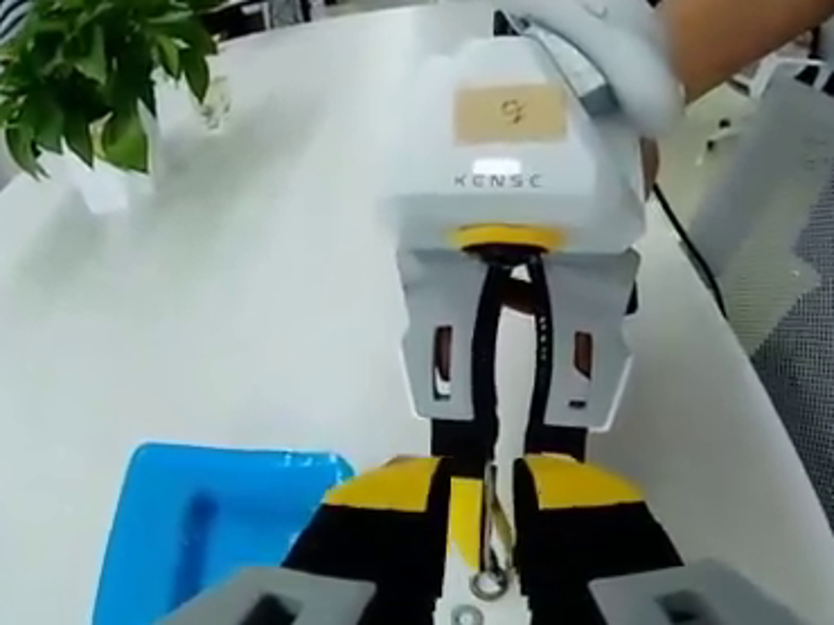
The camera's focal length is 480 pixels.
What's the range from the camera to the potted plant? 36.2 cm
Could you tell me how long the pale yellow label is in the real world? 2.4 cm
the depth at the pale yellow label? 10.4 cm
